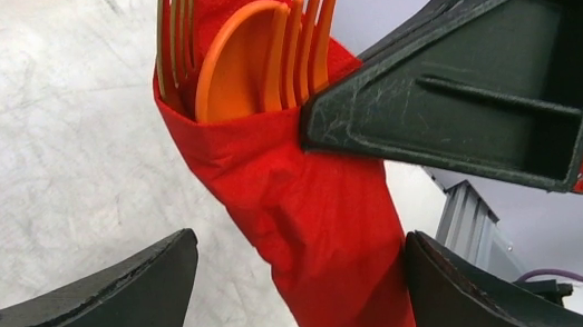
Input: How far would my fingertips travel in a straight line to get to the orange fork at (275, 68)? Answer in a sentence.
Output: That's about 6.4 centimetres.
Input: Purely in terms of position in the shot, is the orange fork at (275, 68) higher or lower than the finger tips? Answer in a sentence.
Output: The orange fork at (275, 68) is higher in the shot.
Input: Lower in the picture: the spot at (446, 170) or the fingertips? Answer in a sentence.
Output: The fingertips are lower in the picture.
